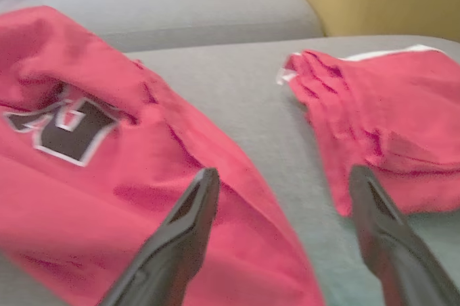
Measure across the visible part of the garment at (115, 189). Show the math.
Physical span ≈ 12.3 cm
Opposite edges: (64, 300), (165, 83)
Span in pixels = √((165 - 64)² + (300 - 83)²) = 239 px
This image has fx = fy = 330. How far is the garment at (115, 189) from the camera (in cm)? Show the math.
Distance from the camera = focal length · physical span / span in pixels = 330 · 12.3 / 239 = 17.0 cm
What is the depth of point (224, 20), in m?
0.55
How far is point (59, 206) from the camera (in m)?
0.15
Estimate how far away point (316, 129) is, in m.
0.18
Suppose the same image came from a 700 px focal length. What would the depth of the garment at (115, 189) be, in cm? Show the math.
Distance from the camera = focal length · physical span / span in pixels = 700 · 12.3 / 239 = 36.0 cm
